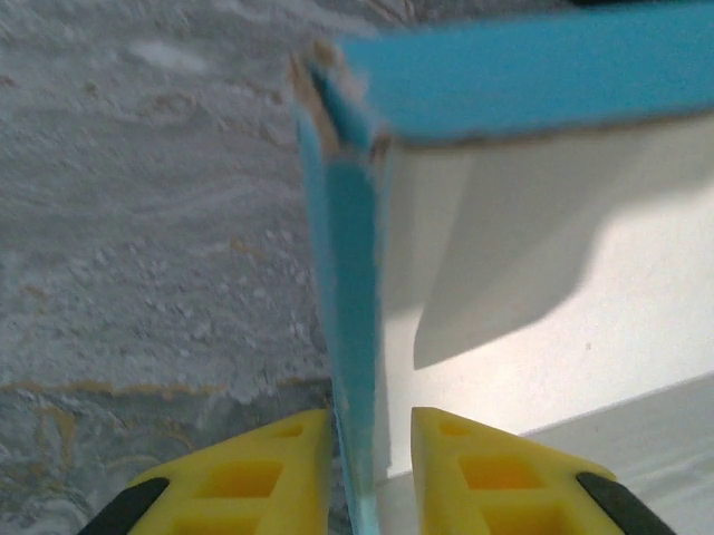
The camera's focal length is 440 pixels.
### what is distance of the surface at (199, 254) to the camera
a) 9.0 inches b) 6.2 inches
b)

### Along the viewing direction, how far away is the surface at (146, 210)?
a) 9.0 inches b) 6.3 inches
b)

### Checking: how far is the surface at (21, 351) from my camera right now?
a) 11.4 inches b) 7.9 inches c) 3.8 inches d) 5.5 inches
d)

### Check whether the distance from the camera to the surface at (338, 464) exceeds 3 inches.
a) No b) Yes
b)

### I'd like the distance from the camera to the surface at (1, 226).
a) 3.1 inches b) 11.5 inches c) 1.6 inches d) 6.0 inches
d)

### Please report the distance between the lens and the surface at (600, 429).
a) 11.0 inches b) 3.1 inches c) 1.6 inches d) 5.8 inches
d)

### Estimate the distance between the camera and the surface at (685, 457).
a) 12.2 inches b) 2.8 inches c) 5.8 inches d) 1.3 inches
c)

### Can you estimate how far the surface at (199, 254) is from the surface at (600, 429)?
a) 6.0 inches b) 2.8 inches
a)

